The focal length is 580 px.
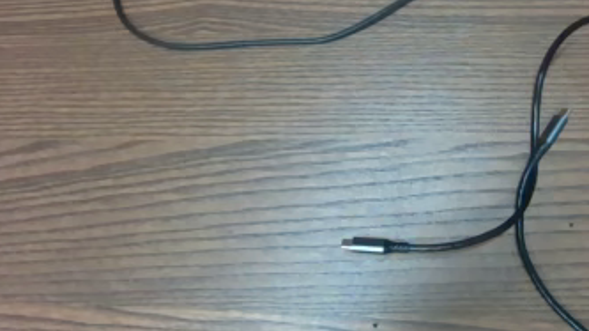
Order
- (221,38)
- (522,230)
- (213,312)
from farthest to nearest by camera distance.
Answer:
1. (221,38)
2. (213,312)
3. (522,230)

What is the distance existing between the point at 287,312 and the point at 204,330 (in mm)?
60

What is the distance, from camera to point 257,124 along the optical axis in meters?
0.415

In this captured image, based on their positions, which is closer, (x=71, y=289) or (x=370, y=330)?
(x=370, y=330)

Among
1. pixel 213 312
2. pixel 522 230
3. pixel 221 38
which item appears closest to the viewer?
pixel 522 230

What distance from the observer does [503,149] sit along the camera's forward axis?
1.235 feet

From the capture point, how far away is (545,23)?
382mm

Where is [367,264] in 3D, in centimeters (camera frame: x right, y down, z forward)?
(5.0, 6.7, 38.5)

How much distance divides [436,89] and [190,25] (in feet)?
0.613

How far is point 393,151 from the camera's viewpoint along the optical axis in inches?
15.43

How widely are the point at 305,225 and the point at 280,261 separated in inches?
1.17

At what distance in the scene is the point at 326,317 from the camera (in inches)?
15.17

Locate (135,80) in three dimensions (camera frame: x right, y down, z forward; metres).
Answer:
(-0.116, -0.062, 0.440)

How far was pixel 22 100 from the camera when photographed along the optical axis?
0.457m

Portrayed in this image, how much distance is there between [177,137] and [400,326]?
0.207 m

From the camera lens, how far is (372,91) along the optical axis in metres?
0.401

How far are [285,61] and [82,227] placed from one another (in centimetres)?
19.1

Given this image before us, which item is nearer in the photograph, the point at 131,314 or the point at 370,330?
the point at 370,330

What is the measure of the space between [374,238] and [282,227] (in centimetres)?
6.4

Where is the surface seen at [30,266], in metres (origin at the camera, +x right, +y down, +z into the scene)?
(-0.191, 0.074, 0.436)

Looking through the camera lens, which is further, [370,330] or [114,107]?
[114,107]

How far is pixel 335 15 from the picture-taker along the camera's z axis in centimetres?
41.5

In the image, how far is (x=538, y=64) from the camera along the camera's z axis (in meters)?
0.379
